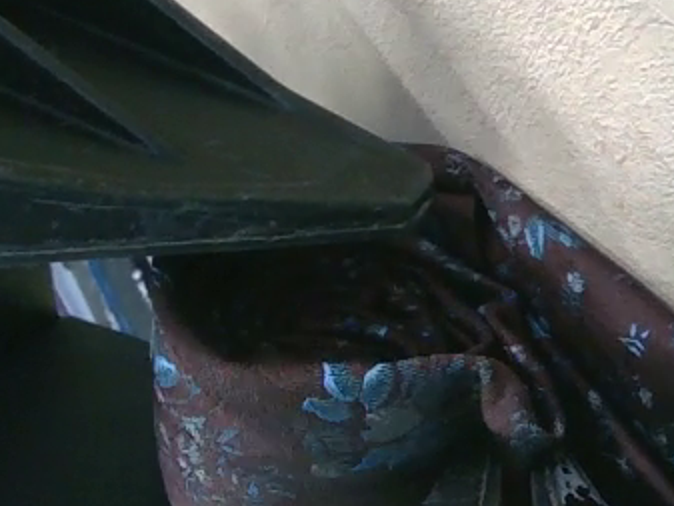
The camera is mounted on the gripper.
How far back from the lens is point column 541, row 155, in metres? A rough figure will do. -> about 0.13 m
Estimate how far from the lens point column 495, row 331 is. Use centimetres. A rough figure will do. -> about 14 cm
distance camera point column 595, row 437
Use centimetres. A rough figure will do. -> about 13 cm
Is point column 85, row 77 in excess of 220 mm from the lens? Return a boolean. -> false
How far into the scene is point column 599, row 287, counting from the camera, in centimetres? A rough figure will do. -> about 12 cm
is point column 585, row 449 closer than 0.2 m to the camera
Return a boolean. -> true
